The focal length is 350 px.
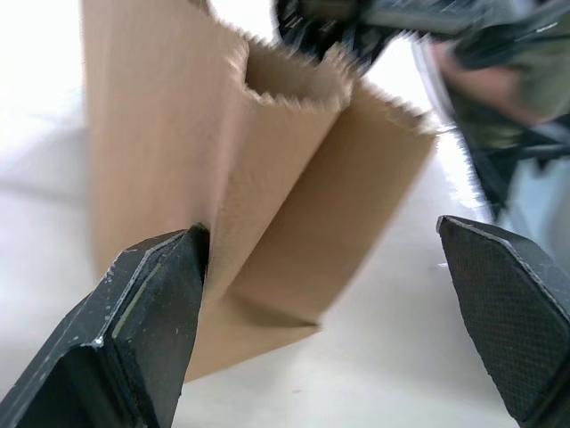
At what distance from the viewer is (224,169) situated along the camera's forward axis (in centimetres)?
7.5

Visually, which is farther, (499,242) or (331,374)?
(331,374)

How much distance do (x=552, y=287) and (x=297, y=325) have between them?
13.6cm

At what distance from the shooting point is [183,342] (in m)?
0.076

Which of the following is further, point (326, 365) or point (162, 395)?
point (326, 365)

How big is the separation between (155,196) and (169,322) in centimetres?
5.0

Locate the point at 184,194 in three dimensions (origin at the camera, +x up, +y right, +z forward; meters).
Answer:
(0.005, -0.027, 0.096)

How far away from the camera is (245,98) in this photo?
0.211ft

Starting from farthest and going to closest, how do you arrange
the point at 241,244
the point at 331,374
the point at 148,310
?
the point at 331,374
the point at 241,244
the point at 148,310

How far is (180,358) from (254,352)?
10.4 centimetres

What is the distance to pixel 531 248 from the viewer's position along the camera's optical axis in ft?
0.230

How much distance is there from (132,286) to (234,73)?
0.148 ft

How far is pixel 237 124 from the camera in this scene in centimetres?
6.8

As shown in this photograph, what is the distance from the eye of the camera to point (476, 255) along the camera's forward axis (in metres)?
0.081

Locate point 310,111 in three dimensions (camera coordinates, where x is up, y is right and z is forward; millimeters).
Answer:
(20, 5, 67)

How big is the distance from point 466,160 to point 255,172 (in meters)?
0.403

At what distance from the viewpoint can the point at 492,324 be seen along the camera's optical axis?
2.92 inches

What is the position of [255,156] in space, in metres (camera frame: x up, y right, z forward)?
(0.012, -0.006, 0.071)

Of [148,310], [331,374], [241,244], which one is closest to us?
[148,310]

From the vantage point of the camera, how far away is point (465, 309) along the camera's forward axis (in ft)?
0.288

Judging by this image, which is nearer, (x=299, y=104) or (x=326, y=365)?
(x=299, y=104)

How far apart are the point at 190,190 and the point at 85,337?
0.047m

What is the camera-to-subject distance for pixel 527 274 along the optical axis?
64mm
